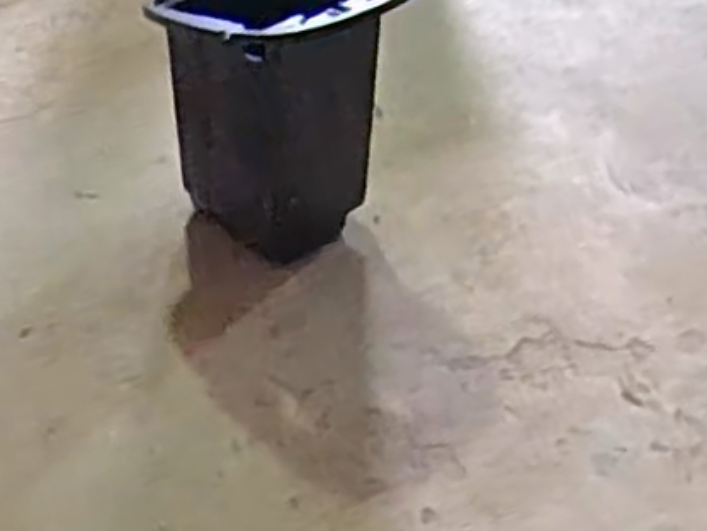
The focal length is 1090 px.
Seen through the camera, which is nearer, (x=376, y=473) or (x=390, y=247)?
(x=376, y=473)

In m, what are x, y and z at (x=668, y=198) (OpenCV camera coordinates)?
(0.409, -0.088, 1.466)

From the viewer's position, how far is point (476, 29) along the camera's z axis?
5.944 ft

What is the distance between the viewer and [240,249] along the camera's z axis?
1.337 m

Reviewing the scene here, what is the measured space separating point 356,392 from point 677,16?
101.9 centimetres

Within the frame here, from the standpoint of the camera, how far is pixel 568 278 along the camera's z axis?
52.86 inches

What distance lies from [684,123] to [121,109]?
806 mm

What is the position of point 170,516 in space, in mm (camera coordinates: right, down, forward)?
(-176, 242, 1048)

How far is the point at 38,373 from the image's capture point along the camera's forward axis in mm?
1175

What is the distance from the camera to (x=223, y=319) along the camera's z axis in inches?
49.57

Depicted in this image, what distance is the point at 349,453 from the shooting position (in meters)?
1.127

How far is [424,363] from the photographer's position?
4.030 ft

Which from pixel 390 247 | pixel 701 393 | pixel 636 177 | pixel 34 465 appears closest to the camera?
pixel 34 465

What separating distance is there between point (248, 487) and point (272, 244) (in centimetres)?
34.7

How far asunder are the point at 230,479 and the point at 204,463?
0.032 meters

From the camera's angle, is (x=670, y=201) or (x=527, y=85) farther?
(x=527, y=85)

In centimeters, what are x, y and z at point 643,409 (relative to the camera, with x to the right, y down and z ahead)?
(30.6, 15.2, 119.3)

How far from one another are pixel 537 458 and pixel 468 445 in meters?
0.071

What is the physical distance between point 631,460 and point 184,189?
633 mm

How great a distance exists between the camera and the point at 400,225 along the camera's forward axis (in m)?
1.382

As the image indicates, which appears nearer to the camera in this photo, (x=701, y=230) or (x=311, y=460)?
(x=311, y=460)

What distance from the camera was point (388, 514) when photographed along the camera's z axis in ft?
3.531

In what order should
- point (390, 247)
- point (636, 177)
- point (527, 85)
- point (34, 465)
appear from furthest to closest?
point (527, 85), point (636, 177), point (390, 247), point (34, 465)
